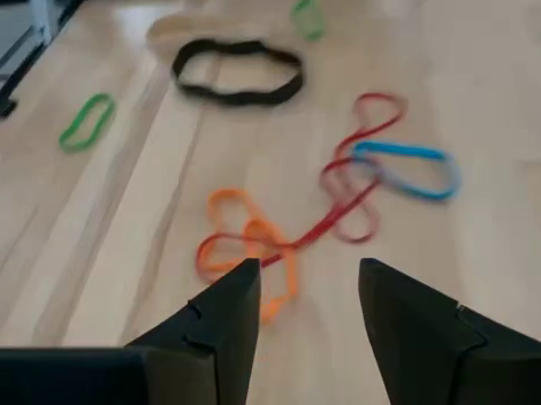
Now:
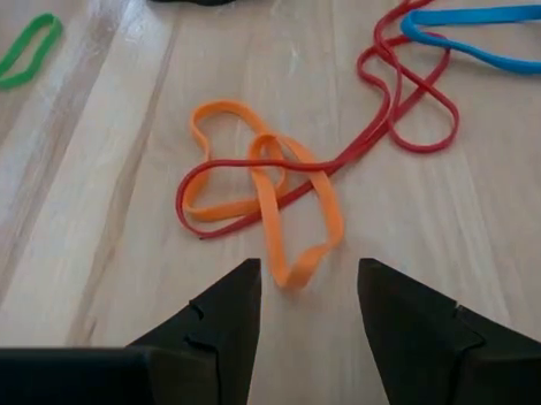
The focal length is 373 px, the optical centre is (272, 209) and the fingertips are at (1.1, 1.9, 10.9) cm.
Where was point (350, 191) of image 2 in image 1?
[305, 263]
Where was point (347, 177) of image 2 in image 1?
[304, 253]
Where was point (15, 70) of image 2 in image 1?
[79, 138]
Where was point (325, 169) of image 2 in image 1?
[291, 246]
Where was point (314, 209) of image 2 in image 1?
[281, 273]
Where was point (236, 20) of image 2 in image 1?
[246, 123]
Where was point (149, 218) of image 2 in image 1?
[175, 267]
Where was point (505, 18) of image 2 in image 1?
[416, 155]
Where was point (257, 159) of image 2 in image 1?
[249, 234]
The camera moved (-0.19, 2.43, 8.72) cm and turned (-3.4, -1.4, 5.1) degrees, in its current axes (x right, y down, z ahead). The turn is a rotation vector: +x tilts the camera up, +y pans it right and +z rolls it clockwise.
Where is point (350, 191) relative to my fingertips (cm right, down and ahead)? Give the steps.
In image 1: (305, 263)
Lens distortion: small
With the camera's turn undone = (305, 263) rotated by (3.4, 1.4, -5.1) degrees = (318, 237)
Disparity in y = 237 − 191 = 46 px
Pixels from centre = 237 − 209 = 28 px
Depth = (focal length × move down − pixels from centre × move ahead) ÷ disparity = (373 × 2.43 − 28 × 8.72) ÷ 46 = (906.39 − 244.16) ÷ 46 = 662.23 ÷ 46 = 14.4 cm
Right of the camera = (x − centre x) × depth ÷ focal length = (350 − 272) × 14.4 ÷ 373 = 3.0 cm
Down from the camera = (y − centre y) × depth ÷ focal length = (191 − 209) × 14.4 ÷ 373 = -0.7 cm
Offset = (right, down, depth) − fingertips = (3.0, -0.7, 14.4) − (1.1, 1.9, 10.9) = (1.9, -2.6, 3.5) cm
Would the fingertips close on that exact spot? no
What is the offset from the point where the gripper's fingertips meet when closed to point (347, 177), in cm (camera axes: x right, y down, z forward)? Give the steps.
In image 1: (304, 253)
Lens distortion: small
With the camera's turn undone = (304, 253) rotated by (3.4, 1.4, -5.1) degrees = (316, 227)
Disparity in y = 227 − 177 = 50 px
Pixels from centre = 227 − 209 = 18 px
Depth = (focal length × move down − pixels from centre × move ahead) ÷ disparity = (373 × 2.43 − 18 × 8.72) ÷ 50 = (906.39 − 156.96) ÷ 50 = 749.43 ÷ 50 = 15.0 cm
Right of the camera = (x − centre x) × depth ÷ focal length = (347 − 272) × 15.0 ÷ 373 = 3.0 cm
Down from the camera = (y − centre y) × depth ÷ focal length = (177 − 209) × 15.0 ÷ 373 = -1.3 cm
Offset = (right, down, depth) − fingertips = (3.0, -1.3, 15.0) − (1.1, 1.9, 10.9) = (1.9, -3.2, 4.1) cm
Would the fingertips close on that exact spot? no
